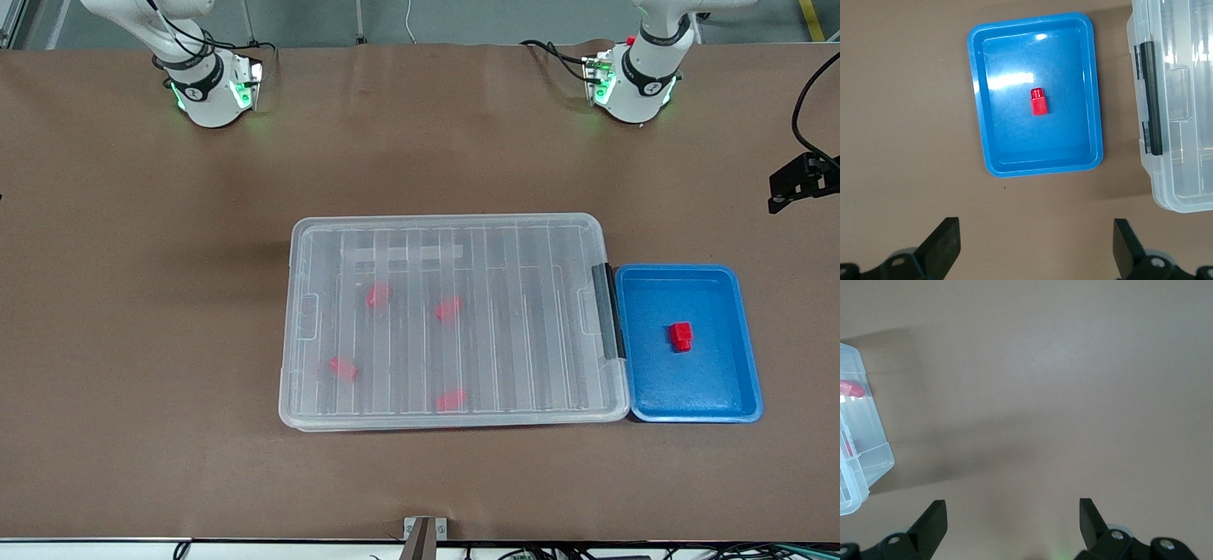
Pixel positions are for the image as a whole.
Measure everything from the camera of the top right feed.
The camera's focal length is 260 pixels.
- how wide the blue tray at x=980, y=105 is (inches)? Tell me briefly.
- Looks like 10.4 inches.
- What depth would a depth sensor at the camera report for the blue tray at x=980, y=105 (inches)? Tell me briefly.
- 22.4 inches, roughly.
